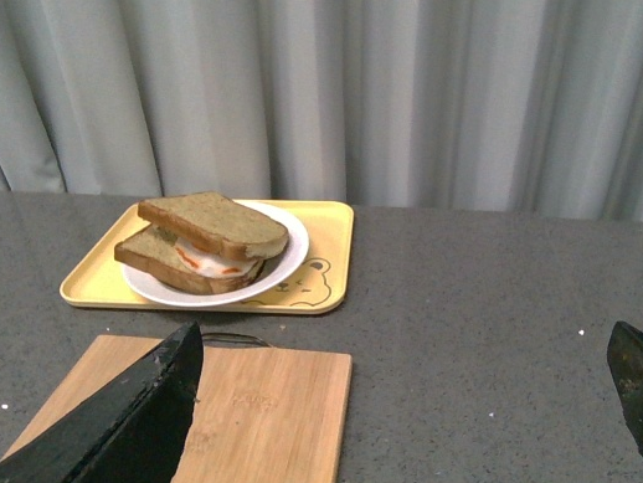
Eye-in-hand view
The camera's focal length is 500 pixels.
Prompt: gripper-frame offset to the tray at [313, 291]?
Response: Left 5.4 centimetres, then down 26.7 centimetres, then forward 35.7 centimetres

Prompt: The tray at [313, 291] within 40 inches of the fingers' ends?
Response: Yes

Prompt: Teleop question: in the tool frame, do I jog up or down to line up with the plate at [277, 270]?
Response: Down

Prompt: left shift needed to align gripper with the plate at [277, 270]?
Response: Yes

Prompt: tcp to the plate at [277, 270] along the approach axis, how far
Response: ~35.6 centimetres

